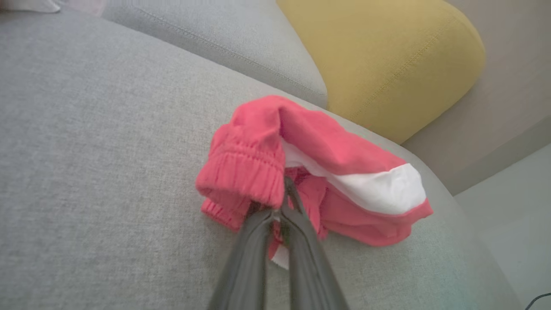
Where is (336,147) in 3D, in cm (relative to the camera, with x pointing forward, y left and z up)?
(10.8, -3.1, 0.9)

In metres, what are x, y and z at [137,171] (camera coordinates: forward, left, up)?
(0.136, 0.090, -0.004)

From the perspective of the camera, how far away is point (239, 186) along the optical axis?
77 mm

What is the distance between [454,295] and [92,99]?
425 mm

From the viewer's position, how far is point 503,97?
0.565 meters

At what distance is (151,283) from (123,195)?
2.08 inches

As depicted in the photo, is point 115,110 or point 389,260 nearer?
point 115,110

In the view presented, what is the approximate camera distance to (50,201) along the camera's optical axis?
10.3 cm

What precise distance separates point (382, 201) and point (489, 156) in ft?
2.395

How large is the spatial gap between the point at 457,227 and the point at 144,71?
21.70 inches

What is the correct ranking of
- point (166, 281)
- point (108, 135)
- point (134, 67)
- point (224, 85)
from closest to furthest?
point (166, 281), point (108, 135), point (134, 67), point (224, 85)

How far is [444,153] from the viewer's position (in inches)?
26.34

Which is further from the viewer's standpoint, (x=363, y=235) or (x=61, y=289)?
(x=363, y=235)

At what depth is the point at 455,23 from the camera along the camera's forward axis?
0.468 m

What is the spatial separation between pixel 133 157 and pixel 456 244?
0.463m

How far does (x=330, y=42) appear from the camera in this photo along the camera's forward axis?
2.409 ft

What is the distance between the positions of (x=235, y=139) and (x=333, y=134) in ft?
0.179

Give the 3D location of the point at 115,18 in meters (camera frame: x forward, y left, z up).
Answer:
(0.363, 0.290, 0.265)

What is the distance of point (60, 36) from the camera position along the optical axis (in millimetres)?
174

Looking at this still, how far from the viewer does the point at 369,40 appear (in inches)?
23.49

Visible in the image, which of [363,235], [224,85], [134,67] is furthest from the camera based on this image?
[224,85]

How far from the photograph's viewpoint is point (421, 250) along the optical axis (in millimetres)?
258

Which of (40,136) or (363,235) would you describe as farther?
(363,235)
